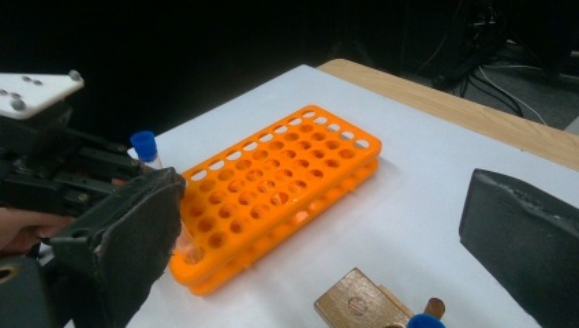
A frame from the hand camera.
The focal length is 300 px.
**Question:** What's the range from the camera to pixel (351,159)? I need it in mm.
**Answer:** about 310 millimetres

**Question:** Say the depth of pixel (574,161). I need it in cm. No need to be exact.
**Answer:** about 35 centimetres

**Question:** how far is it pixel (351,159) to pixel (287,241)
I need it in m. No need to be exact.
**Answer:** about 0.11 metres

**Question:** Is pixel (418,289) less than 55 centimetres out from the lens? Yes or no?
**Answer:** yes

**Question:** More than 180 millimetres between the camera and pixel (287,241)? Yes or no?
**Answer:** yes

